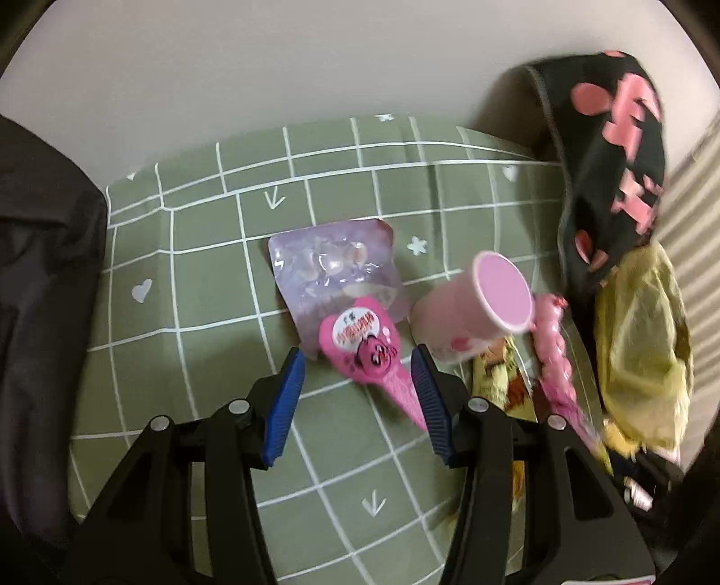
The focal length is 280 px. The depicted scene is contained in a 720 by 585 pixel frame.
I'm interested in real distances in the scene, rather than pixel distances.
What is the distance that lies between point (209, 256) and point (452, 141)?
0.194 metres

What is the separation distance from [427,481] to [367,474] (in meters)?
0.039

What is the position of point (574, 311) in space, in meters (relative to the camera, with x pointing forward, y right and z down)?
(0.245, 0.251, 0.027)

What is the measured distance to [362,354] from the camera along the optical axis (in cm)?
13.7

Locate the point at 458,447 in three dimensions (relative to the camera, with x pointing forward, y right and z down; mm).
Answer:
(63, 28, 44)

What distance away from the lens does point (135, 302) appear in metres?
0.120

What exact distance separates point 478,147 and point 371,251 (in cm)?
13.4

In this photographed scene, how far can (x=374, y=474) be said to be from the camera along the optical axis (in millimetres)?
127

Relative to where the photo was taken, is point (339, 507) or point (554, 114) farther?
point (554, 114)

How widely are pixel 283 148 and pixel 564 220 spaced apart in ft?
0.739

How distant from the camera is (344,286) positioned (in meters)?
0.170

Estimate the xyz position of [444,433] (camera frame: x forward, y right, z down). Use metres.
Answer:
(0.070, 0.025, 0.042)

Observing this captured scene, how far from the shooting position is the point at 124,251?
0.418ft

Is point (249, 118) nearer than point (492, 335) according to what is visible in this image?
No

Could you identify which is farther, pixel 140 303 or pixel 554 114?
pixel 554 114

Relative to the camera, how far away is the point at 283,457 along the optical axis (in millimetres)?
117

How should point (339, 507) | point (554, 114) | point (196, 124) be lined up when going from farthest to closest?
point (554, 114) → point (196, 124) → point (339, 507)

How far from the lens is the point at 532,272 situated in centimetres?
21.9

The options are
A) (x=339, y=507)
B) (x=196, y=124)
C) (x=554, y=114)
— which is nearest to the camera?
(x=339, y=507)

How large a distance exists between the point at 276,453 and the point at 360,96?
0.692 feet

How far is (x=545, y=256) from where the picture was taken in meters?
0.215

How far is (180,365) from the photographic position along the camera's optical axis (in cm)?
11.8

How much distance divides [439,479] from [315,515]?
7.8cm
